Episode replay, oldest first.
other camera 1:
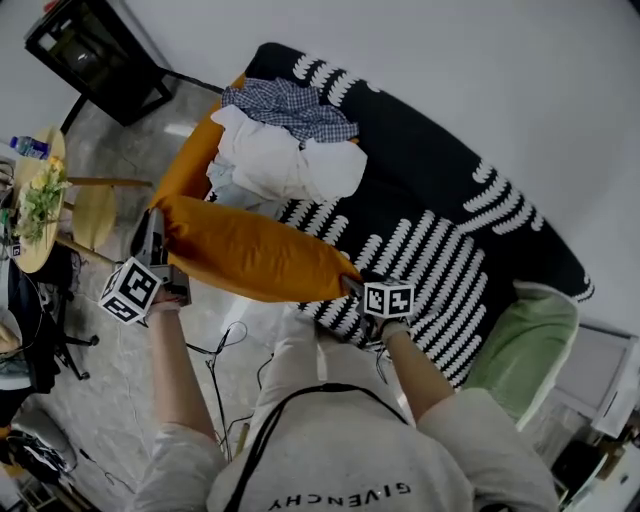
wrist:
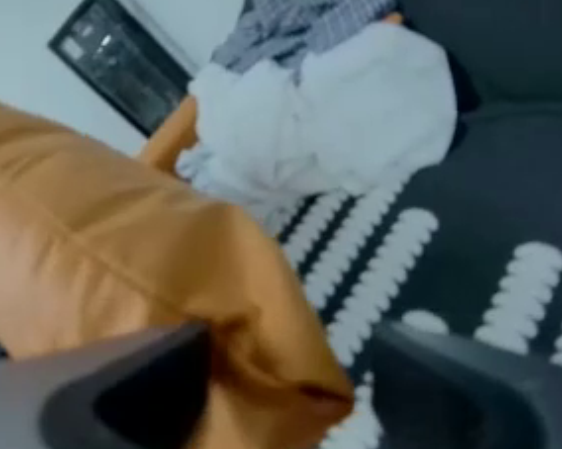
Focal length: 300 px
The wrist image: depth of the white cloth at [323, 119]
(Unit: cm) The depth is 40.0 cm.
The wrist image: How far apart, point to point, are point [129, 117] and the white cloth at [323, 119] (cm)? My estimate is 138.5 cm.
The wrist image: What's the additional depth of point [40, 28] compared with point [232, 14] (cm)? by 64.3 cm
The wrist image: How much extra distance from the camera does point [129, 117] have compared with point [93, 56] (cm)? Around 27.2 cm deeper.
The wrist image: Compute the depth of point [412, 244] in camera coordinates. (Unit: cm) 31.2 cm or so.
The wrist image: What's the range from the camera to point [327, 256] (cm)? Depth: 37.4 cm.
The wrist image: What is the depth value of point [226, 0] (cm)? Point [226, 0] sits about 70.8 cm away.
